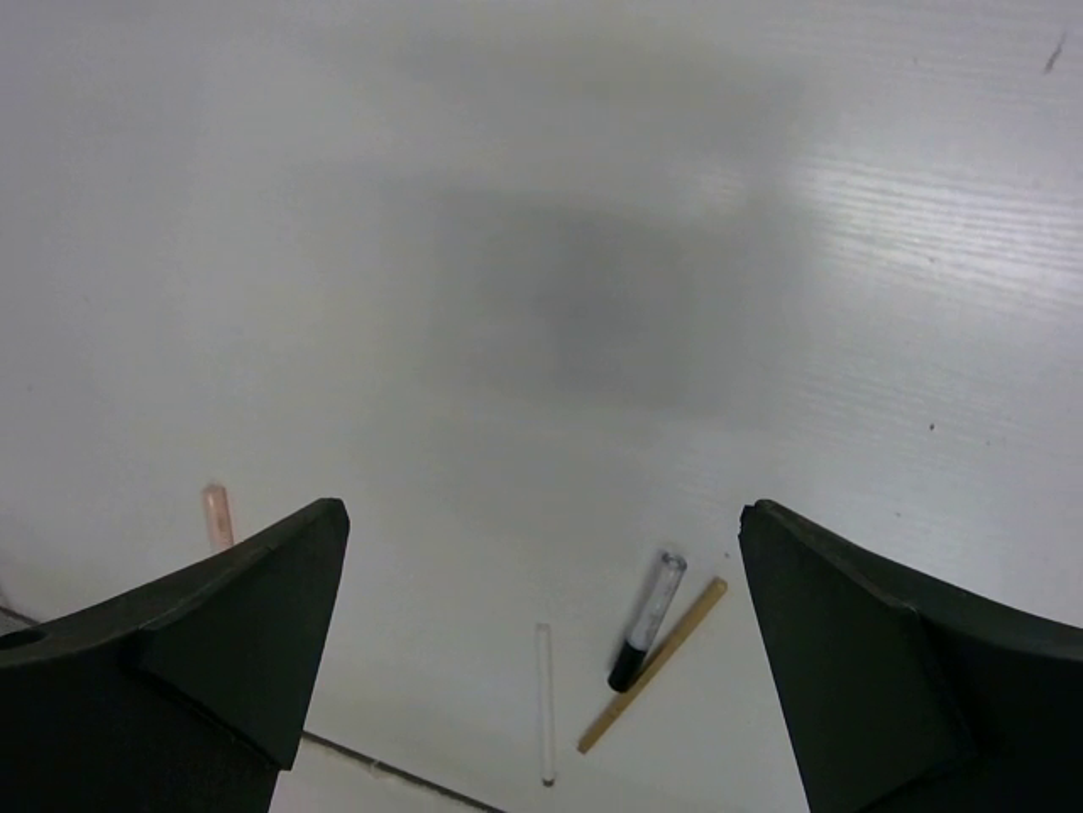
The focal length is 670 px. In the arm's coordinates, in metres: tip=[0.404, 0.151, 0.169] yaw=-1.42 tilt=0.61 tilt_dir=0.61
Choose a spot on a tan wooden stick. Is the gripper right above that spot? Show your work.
Tan wooden stick: pixel (716, 588)
Spot straight below the gripper: (658, 346)
Gap right in the picture ≈ 0.036 m
Gap up in the picture ≈ -0.127 m
Picture right, in the arm's axes = (cos(yaw), sin(yaw)) = (cos(-1.42), sin(-1.42)) = (0.150, -0.989)
Picture up, in the arm's axes = (-sin(yaw), cos(yaw)) = (0.989, 0.150)
Move = gap right · picture right + gap up · picture up = 0.036 · (0.150, -0.989) + (-0.127) · (0.989, 0.150) = (-0.120, -0.055) m
Target = tip + move = (0.404, 0.151) + (-0.120, -0.055) = (0.284, 0.096) m
Length of the move = √((-0.120)² + (-0.055)²) = 0.132 m
Lined up (within 0.02 m)? 0.132 ≥ 0.02, so no
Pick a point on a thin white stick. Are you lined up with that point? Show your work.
Thin white stick: pixel (544, 636)
Spot straight below the gripper: (658, 346)
Gap right in the picture ≈ -0.059 m
Gap up in the picture ≈ -0.177 m
Picture right, in the arm's axes = (cos(yaw), sin(yaw)) = (cos(-1.42), sin(-1.42)) = (0.150, -0.989)
Picture up, in the arm's axes = (-sin(yaw), cos(yaw)) = (0.989, 0.150)
Move = gap right · picture right + gap up · picture up = -0.059 · (0.150, -0.989) + (-0.177) · (0.989, 0.150) = (-0.184, 0.032) m
Target = tip + move = (0.404, 0.151) + (-0.184, 0.032) = (0.220, 0.183) m
Length of the move = √((-0.184)² + 0.032²) = 0.187 m
Lined up (within 0.02 m)? 0.187 ≥ 0.02, so no
